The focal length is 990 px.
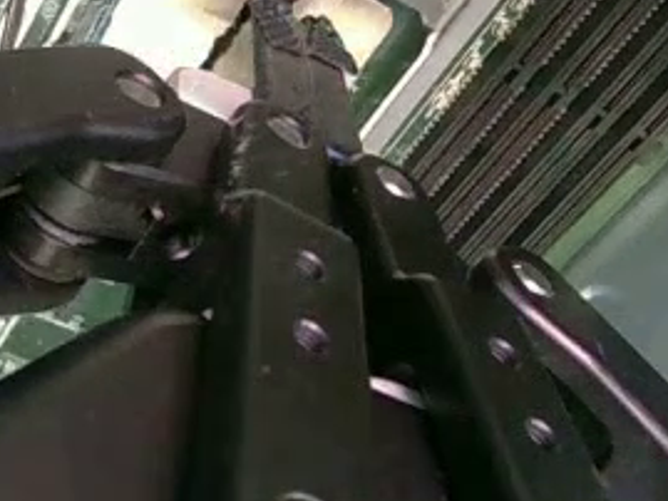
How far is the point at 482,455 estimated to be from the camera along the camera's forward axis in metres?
0.086

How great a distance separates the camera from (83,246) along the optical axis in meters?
0.107

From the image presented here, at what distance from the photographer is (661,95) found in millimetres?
192

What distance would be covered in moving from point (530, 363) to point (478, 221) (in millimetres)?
109

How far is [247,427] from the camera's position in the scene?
7.1 cm

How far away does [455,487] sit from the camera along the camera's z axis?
88 mm

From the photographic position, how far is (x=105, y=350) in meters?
0.079

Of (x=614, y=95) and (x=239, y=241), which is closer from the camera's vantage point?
(x=239, y=241)

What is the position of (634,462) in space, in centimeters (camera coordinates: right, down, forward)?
(3.0, 2.1, 10.9)

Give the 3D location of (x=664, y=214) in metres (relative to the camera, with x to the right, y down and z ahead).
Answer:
(0.065, -0.008, 0.205)

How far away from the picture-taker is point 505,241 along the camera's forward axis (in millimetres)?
212

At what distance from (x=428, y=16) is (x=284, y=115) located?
2.01 inches

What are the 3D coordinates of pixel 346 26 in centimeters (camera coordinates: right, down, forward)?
(0.2, -3.9, 16.9)

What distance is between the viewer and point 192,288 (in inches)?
3.86

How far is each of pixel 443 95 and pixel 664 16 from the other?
0.041m

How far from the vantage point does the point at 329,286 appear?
0.093m

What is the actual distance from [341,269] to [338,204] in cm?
2.9

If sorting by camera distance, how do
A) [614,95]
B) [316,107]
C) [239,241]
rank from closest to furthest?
1. [239,241]
2. [316,107]
3. [614,95]

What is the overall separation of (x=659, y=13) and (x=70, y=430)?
0.476 ft

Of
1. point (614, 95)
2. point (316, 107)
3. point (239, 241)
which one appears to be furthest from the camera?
point (614, 95)

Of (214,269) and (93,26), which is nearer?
(214,269)

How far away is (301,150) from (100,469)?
0.064 meters

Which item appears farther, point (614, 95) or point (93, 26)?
point (614, 95)
